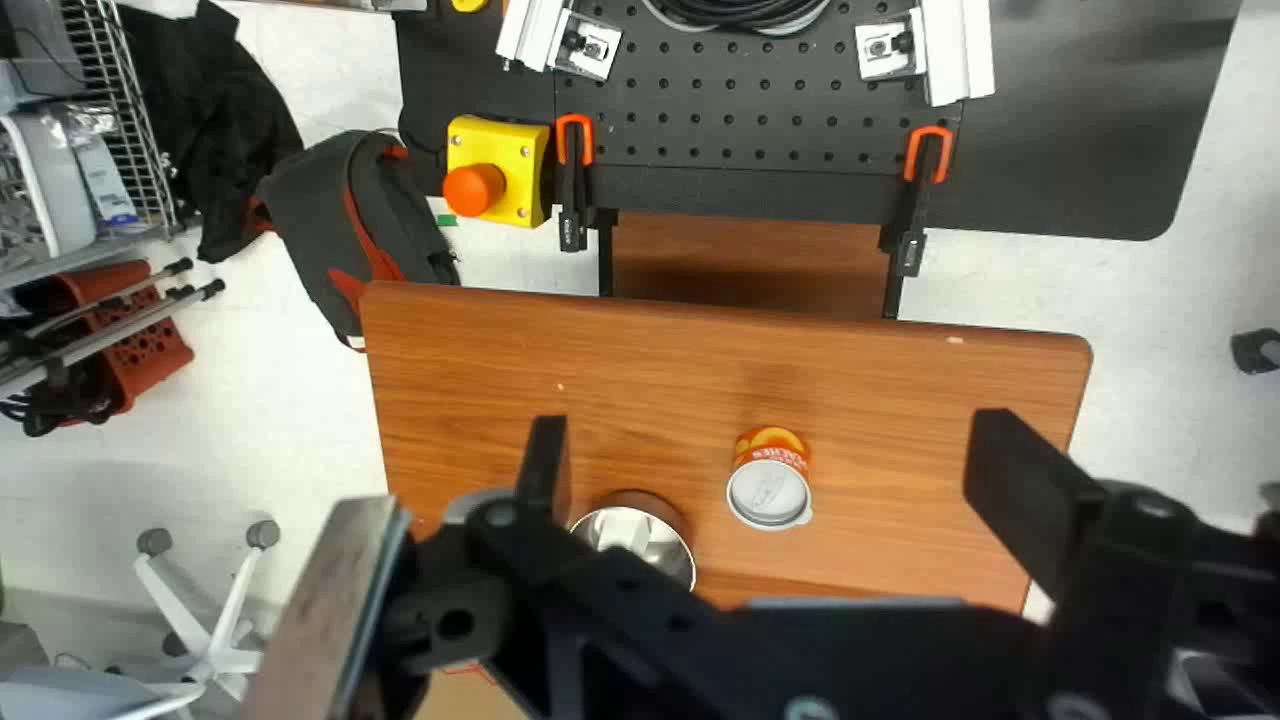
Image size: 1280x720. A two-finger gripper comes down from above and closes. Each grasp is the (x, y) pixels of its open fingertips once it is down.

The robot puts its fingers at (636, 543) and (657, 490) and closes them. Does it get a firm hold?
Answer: Yes

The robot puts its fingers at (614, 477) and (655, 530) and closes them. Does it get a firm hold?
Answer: Yes

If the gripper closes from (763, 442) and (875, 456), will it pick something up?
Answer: No

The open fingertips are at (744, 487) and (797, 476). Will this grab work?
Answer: No

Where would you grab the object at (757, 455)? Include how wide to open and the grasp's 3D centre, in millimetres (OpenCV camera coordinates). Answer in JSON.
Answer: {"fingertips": [[718, 469], [825, 486]], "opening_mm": 86, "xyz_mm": [106, 94, 597]}

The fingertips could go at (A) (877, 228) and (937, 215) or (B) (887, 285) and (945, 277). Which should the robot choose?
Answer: A

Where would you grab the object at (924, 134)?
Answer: [[888, 197], [938, 199]]

